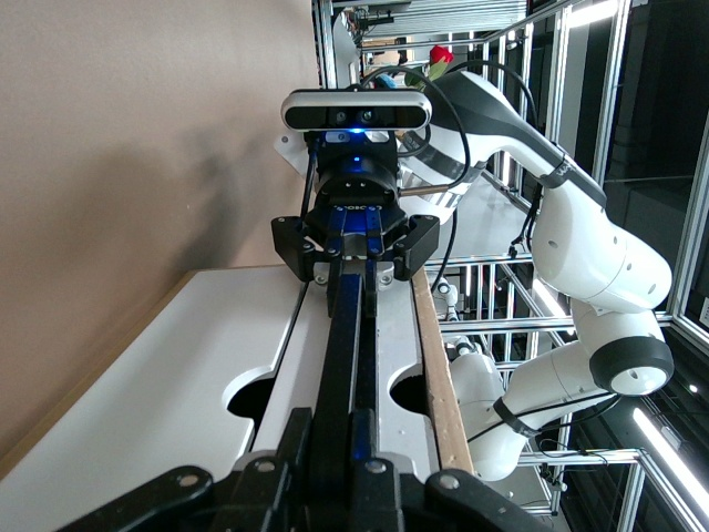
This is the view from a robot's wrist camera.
What's the camera's distance to the handle at x=345, y=333?

19.5 cm

Report the depth difference of pixel x=670, y=492 with respect to pixel x=227, y=48.

104.7 cm

Could you tell me how far apart pixel x=60, y=116 and the handle at x=345, y=333 really are?

20.4 cm

How much farther from the viewer is pixel x=577, y=280 than pixel x=102, y=474?

32.2 cm

Does the camera see pixel x=6, y=172 from a shorter distance than pixel x=60, y=116? Return a boolean.

true

Depth estimate for pixel x=604, y=388, please.

55.5 cm

I'd like to know the distance between pixel x=577, y=280 and pixel x=102, y=474.

49.6 cm

